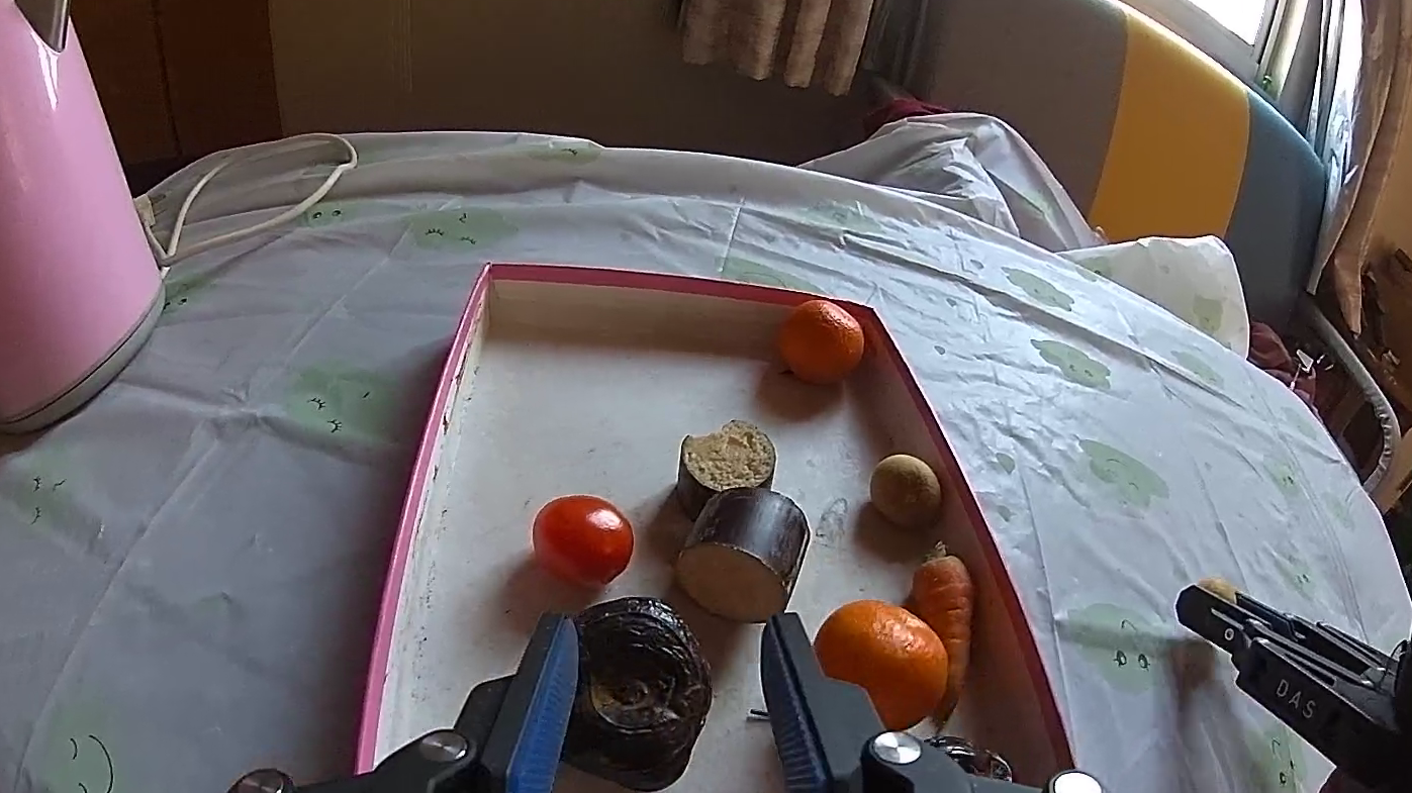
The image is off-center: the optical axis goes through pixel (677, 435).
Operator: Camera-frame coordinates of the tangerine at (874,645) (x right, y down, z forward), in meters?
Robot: (0.056, 0.049, 0.156)
